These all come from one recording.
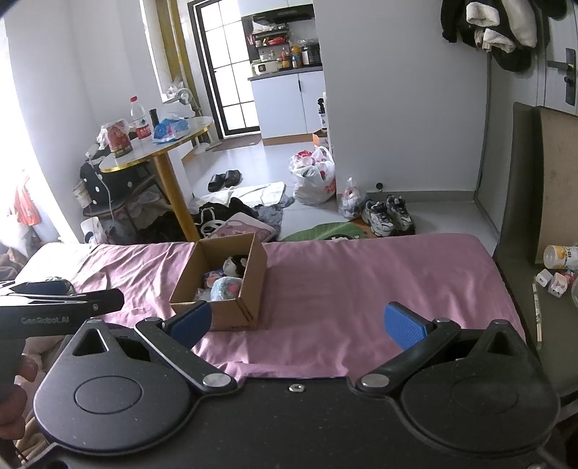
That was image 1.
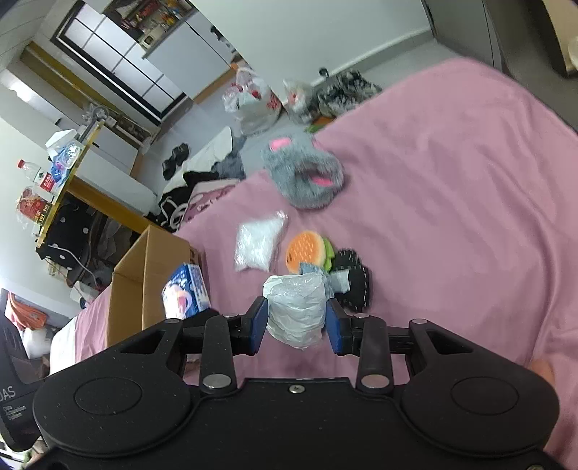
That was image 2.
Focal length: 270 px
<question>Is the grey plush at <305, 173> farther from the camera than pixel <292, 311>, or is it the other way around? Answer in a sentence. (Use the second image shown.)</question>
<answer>In terms of distance to the camera, between the grey plush at <305, 173> and pixel <292, 311> the larger belongs to the grey plush at <305, 173>.</answer>
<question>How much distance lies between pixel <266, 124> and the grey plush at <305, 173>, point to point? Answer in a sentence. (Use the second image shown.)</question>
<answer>The actual distance between pixel <266, 124> and the grey plush at <305, 173> is close to 43.4 in.</answer>
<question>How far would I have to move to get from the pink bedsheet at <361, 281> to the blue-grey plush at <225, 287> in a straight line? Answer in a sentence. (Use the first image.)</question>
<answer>In the real scene, the pink bedsheet at <361, 281> and the blue-grey plush at <225, 287> are separated by 10.7 in, point to point.</answer>
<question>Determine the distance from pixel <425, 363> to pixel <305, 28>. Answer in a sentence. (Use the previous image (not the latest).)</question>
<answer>The vector from pixel <425, 363> to pixel <305, 28> has a length of 119.4 in.</answer>
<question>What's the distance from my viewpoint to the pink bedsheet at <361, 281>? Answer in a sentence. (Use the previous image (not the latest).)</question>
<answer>From the lens, the pink bedsheet at <361, 281> is about 21.1 in away.</answer>
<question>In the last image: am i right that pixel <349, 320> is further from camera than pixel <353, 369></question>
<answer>No</answer>
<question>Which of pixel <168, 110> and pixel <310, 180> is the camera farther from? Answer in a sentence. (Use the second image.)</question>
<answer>From the camera's viewpoint, the farther of pixel <168, 110> and pixel <310, 180> is pixel <168, 110>.</answer>
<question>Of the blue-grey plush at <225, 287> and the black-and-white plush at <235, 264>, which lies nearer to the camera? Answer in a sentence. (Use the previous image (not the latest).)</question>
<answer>Measured from the camera, the closer of the blue-grey plush at <225, 287> and the black-and-white plush at <235, 264> is the blue-grey plush.</answer>
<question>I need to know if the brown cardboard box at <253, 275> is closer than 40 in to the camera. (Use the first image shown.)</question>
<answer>Yes</answer>
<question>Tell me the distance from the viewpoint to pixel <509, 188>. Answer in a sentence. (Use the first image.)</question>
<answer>Along the camera's viewing axis, pixel <509, 188> is 19.3 in out.</answer>
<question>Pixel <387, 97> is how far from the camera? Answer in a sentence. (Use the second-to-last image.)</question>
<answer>Pixel <387, 97> has a depth from the camera of 46.2 in.</answer>
